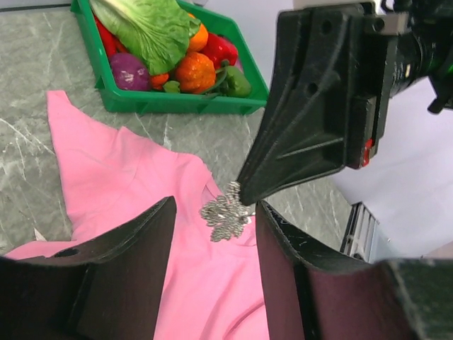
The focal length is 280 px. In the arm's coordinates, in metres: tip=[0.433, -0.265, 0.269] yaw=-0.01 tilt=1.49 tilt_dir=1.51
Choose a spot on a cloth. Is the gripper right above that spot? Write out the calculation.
Cloth: at (127, 184)
Spot straight below the gripper: (201, 213)
Error right in the image ≈ 0.001 m
Error up in the image ≈ 0.125 m
Image right, in the arm's axes = (cos(yaw), sin(yaw)) = (cos(-0.01), sin(-0.01)) = (1.000, -0.010)
Image up, in the arm's axes = (-sin(yaw), cos(yaw)) = (0.010, 1.000)
Move = error right * image right + error up * image up = 0.001 * (1.000, -0.010) + 0.125 * (0.010, 1.000) = (0.002, 0.125) m
New position = tip + move = (0.433, -0.265) + (0.002, 0.125) = (0.435, -0.140) m
Distance to move = sqrt(0.002^2 + 0.125^2) = 0.125 m
Lined up (within 0.02 m)? 0.125 >= 0.02, so no
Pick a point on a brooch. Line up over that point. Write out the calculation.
Brooch: at (226, 212)
Spot straight below the gripper: (201, 213)
Error right in the image ≈ 0.016 m
Error up in the image ≈ 0.005 m
Image right, in the arm's axes = (cos(yaw), sin(yaw)) = (cos(-0.01), sin(-0.01)) = (1.000, -0.010)
Image up, in the arm's axes = (-sin(yaw), cos(yaw)) = (0.010, 1.000)
Move = error right * image right + error up * image up = 0.016 * (1.000, -0.010) + 0.005 * (0.010, 1.000) = (0.016, 0.005) m
New position = tip + move = (0.433, -0.265) + (0.016, 0.005) = (0.449, -0.260) m
Distance to move = sqrt(0.016^2 + 0.005^2) = 0.017 m
Lined up to begin with (within 0.02 m)? 0.017 < 0.02, so yes
